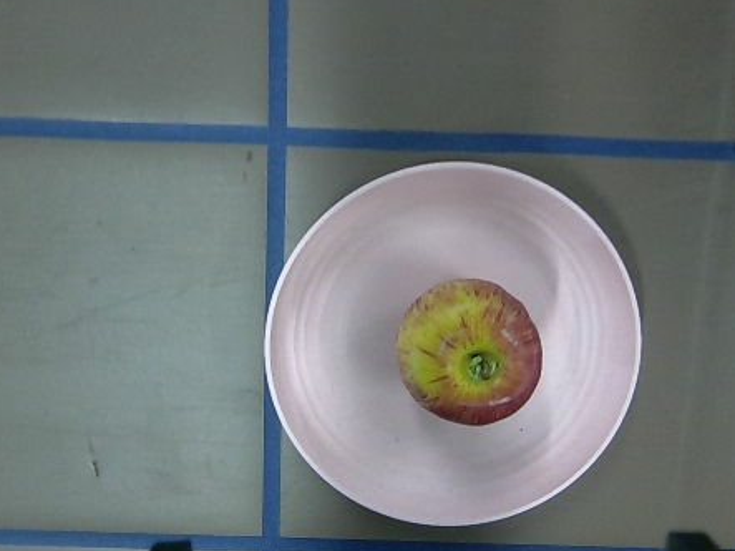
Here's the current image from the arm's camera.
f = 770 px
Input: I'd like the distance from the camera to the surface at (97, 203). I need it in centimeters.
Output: Somewhere near 41.9 centimeters.
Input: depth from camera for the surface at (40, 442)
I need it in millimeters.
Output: That's 445 millimeters.
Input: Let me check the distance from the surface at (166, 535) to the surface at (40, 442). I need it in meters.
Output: The distance is about 0.092 meters.
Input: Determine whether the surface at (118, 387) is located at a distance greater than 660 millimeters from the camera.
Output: No
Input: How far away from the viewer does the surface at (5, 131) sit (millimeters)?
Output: Approximately 412 millimeters.
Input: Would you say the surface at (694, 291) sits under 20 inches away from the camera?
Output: Yes
